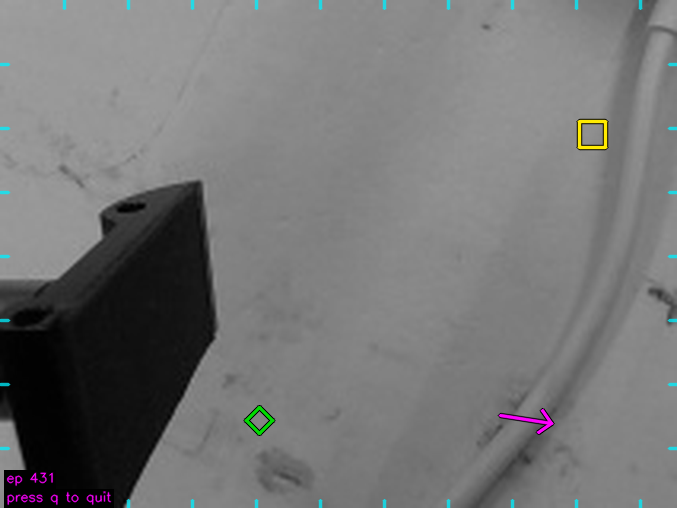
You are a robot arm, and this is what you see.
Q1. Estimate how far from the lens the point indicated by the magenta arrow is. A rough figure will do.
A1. Roughly 18 centimeters.

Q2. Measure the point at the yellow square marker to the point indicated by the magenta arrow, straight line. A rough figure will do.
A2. I'd say 8 centimeters.

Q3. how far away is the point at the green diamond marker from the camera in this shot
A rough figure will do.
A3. The depth is 20 centimeters.

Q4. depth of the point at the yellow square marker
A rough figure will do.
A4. Depth: 19 centimeters.

